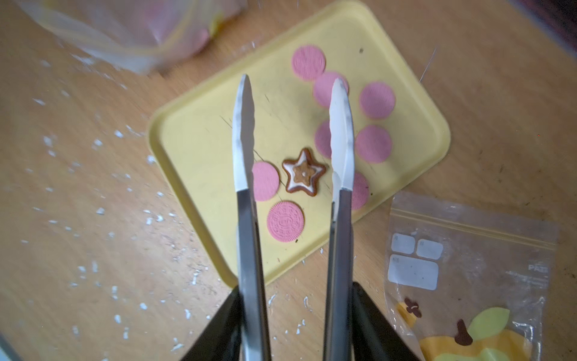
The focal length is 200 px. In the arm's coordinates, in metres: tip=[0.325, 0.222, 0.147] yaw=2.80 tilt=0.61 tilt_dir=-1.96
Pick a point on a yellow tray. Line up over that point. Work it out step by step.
Yellow tray: at (189, 137)
Where the gripper would land: (288, 245)
Offset right in the image ≈ -0.120 m
Offset up in the image ≈ 0.117 m
Image right, in the arm's axes = (cos(yaw), sin(yaw)) = (cos(2.80), sin(2.80)) = (-0.942, 0.335)
Image up, in the arm's axes = (-sin(yaw), cos(yaw)) = (-0.335, -0.942)
Move = offset right × image right + offset up × image up = -0.120 × (-0.942, 0.335) + 0.117 × (-0.335, -0.942) = (0.074, -0.150) m
Goal = tip + move = (0.325, 0.222) + (0.074, -0.150) = (0.399, 0.072) m
Distance to move = √(0.074² + (-0.150)²) = 0.167 m
Lined up to begin with (within 0.02 m)? 0.167 ≥ 0.02, so no
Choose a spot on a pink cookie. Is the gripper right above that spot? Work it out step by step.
Pink cookie: at (285, 220)
Where the gripper would land: (288, 245)
Offset right in the image ≈ -0.004 m
Offset up in the image ≈ 0.026 m
Image right, in the arm's axes = (cos(yaw), sin(yaw)) = (cos(2.80), sin(2.80)) = (-0.942, 0.335)
Image up, in the arm's axes = (-sin(yaw), cos(yaw)) = (-0.335, -0.942)
Move = offset right × image right + offset up × image up = -0.004 × (-0.942, 0.335) + 0.026 × (-0.335, -0.942) = (-0.005, -0.026) m
Goal = tip + move = (0.325, 0.222) + (-0.005, -0.026) = (0.320, 0.196) m
Distance to move = √((-0.005)² + (-0.026)²) = 0.026 m
Lined up (within 0.02 m)? 0.026 ≥ 0.02, so no
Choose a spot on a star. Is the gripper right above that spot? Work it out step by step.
Star: at (303, 169)
Where the gripper would land: (288, 245)
Offset right in the image ≈ 0.015 m
Offset up in the image ≈ 0.077 m
Image right, in the arm's axes = (cos(yaw), sin(yaw)) = (cos(2.80), sin(2.80)) = (-0.942, 0.335)
Image up, in the arm's axes = (-sin(yaw), cos(yaw)) = (-0.335, -0.942)
Move = offset right × image right + offset up × image up = 0.015 × (-0.942, 0.335) + 0.077 × (-0.335, -0.942) = (-0.040, -0.068) m
Goal = tip + move = (0.325, 0.222) + (-0.040, -0.068) = (0.285, 0.154) m
Distance to move = √((-0.040)² + (-0.068)²) = 0.079 m
Lined up (within 0.02 m)? 0.079 ≥ 0.02, so no
